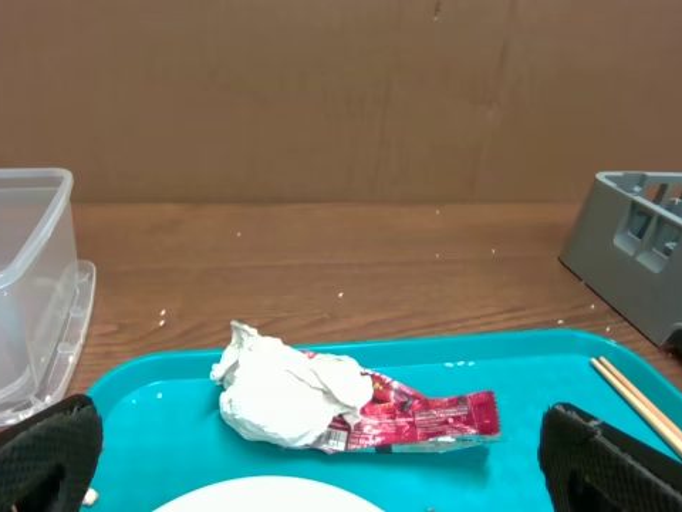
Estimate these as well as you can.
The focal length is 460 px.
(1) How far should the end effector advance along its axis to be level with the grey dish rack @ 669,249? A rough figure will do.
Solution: Approximately 0.30m.
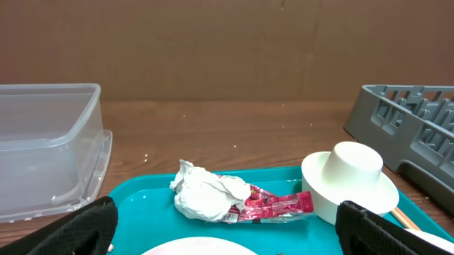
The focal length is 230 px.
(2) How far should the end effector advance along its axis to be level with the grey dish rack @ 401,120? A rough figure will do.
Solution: Approximately 0.30m.
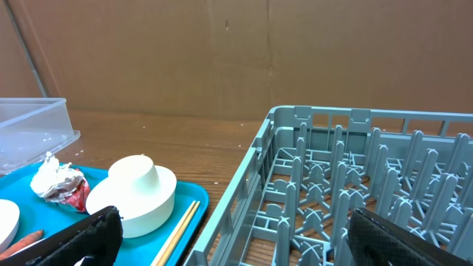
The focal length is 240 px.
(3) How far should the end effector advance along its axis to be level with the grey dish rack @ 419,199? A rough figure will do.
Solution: Approximately 0.18m.
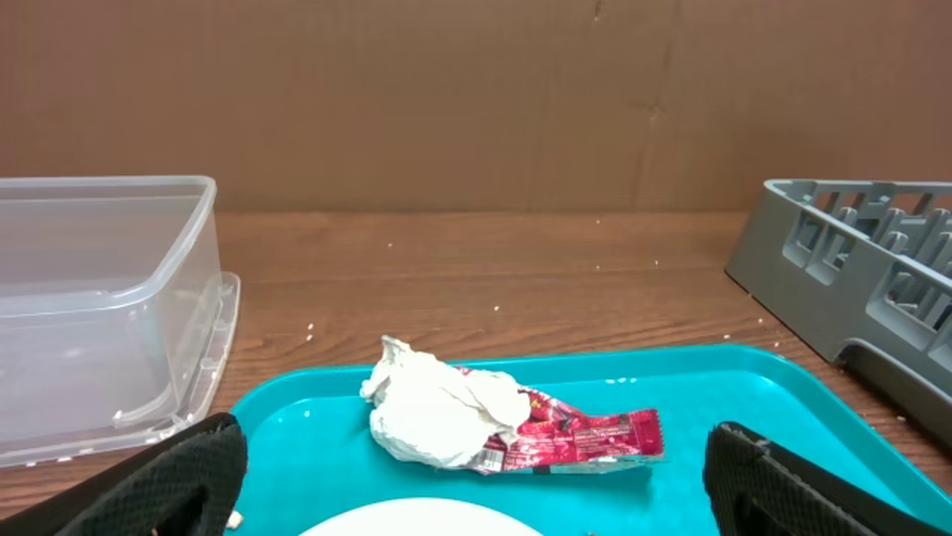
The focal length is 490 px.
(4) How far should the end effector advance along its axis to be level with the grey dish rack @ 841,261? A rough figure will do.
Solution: Approximately 0.30m.
